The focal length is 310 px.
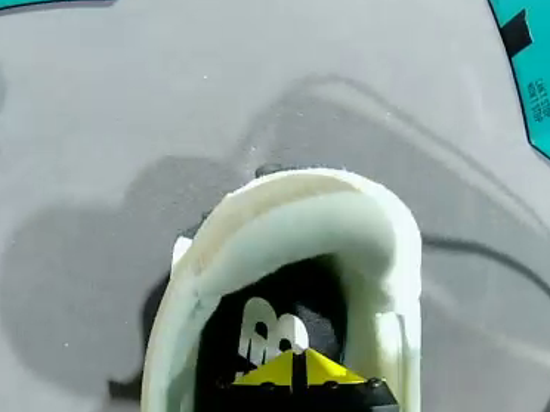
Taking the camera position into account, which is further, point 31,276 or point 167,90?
point 167,90

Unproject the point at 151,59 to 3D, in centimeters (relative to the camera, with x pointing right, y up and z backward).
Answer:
(-8.2, 9.8, -18.1)

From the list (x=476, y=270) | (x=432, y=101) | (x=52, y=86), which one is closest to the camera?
(x=52, y=86)

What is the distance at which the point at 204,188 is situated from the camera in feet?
0.550

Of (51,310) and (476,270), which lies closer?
(51,310)

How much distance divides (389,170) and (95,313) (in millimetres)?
195

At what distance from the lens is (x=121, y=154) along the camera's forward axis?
16.4 cm

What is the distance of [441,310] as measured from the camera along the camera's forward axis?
0.577 feet

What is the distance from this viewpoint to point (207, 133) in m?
0.175

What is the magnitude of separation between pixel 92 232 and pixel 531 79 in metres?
0.413

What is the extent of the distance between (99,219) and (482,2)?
0.508 m

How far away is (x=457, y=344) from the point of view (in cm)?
17.3

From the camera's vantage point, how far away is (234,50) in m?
0.193

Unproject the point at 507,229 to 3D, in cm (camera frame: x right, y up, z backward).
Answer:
(18.9, -1.4, -20.4)

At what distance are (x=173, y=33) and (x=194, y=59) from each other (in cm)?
3.2

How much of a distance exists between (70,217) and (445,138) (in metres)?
0.258

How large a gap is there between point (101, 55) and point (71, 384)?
20.8 cm

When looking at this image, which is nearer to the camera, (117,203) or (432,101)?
(117,203)

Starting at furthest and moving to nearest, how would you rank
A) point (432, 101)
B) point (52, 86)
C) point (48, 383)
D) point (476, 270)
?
point (432, 101) → point (476, 270) → point (52, 86) → point (48, 383)

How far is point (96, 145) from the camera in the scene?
0.531 ft

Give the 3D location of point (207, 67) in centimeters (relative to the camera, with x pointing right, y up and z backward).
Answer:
(-4.4, 9.0, -18.6)

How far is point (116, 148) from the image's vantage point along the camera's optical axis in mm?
164

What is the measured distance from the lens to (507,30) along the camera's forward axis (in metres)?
0.267
